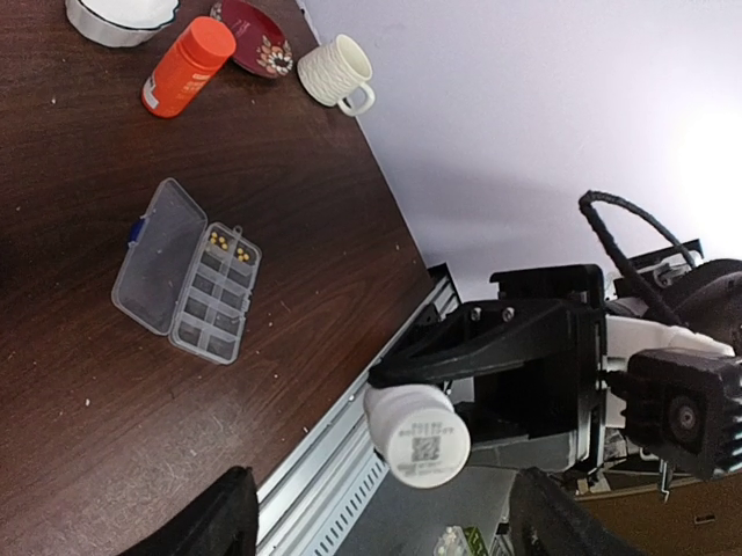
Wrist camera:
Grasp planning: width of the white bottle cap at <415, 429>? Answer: Approx. 2.4cm.
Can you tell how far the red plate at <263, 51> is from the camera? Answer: Approx. 48.8cm.
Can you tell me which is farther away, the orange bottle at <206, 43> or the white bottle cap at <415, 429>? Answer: The orange bottle.
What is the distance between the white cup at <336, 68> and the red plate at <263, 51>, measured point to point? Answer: Approx. 11.5cm.
